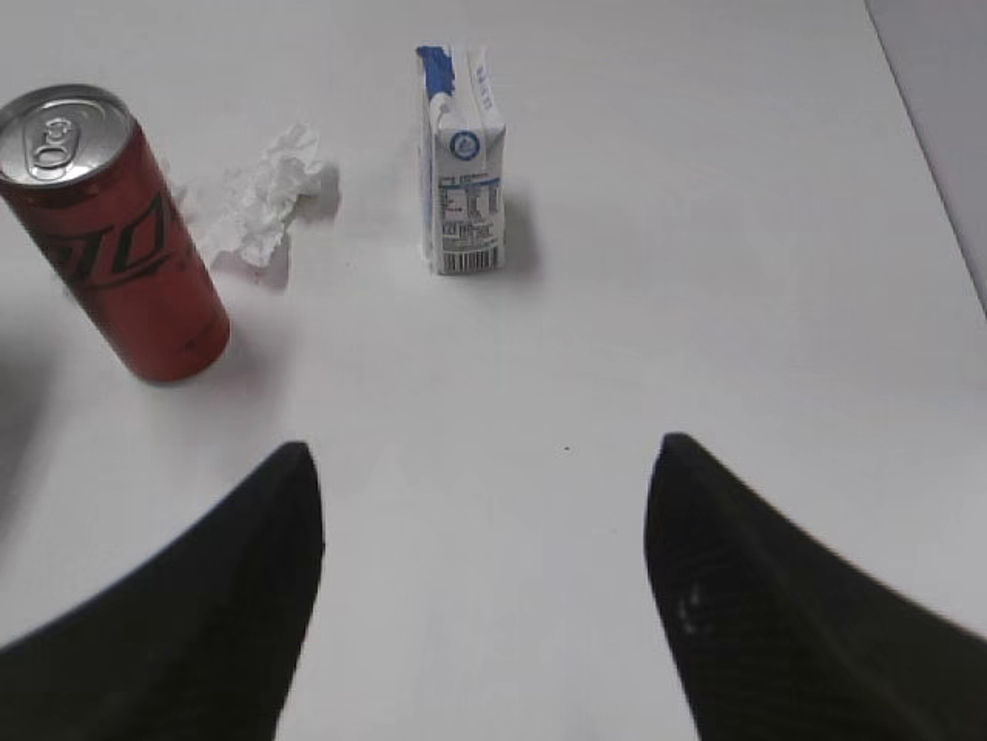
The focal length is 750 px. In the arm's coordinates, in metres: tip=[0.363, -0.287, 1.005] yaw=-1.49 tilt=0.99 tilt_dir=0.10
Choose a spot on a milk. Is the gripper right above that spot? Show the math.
Milk: at (461, 159)
Spot straight below the gripper: (493, 700)
Gap right in the picture ≈ -0.011 m
Gap up in the picture ≈ 0.218 m
Picture right, in the arm's axes = (cos(yaw), sin(yaw)) = (cos(-1.49), sin(-1.49)) = (0.081, -0.997)
Picture up, in the arm's axes = (-sin(yaw), cos(yaw)) = (0.997, 0.081)
Move = gap right · picture right + gap up · picture up = -0.011 · (0.081, -0.997) + 0.218 · (0.997, 0.081) = (0.216, 0.029) m
New position = tip + move = (0.363, -0.287) + (0.216, 0.029) = (0.579, -0.258) m
Distance to move = √(0.216² + 0.029²) = 0.218 m
Lined up (within 0.02 m)? 0.218 ≥ 0.02, so no
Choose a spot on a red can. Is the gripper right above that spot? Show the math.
Red can: at (119, 241)
Spot straight below the gripper: (493, 700)
Gap right in the picture ≈ -0.142 m
Gap up in the picture ≈ 0.151 m
Picture right, in the arm's axes = (cos(yaw), sin(yaw)) = (cos(-1.49), sin(-1.49)) = (0.081, -0.997)
Picture up, in the arm's axes = (-sin(yaw), cos(yaw)) = (0.997, 0.081)
Move = gap right · picture right + gap up · picture up = -0.142 · (0.081, -0.997) + 0.151 · (0.997, 0.081) = (0.139, 0.154) m
New position = tip + move = (0.363, -0.287) + (0.139, 0.154) = (0.502, -0.133) m
Distance to move = √(0.139² + 0.154²) = 0.207 m
Lined up (within 0.02 m)? 0.207 ≥ 0.02, so no
